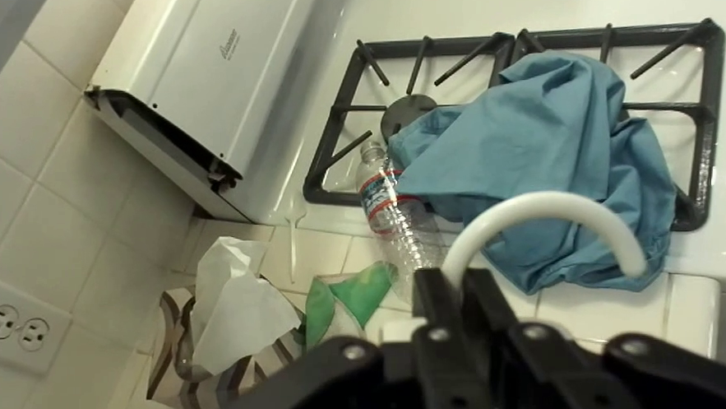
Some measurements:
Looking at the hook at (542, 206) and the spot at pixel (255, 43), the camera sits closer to the hook at (542, 206).
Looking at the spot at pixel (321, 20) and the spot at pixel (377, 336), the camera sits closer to the spot at pixel (377, 336).
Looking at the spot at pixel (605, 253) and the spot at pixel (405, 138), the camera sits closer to the spot at pixel (605, 253).
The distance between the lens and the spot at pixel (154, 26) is 61.1cm.
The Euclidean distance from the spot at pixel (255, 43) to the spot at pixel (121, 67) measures 17.2cm.
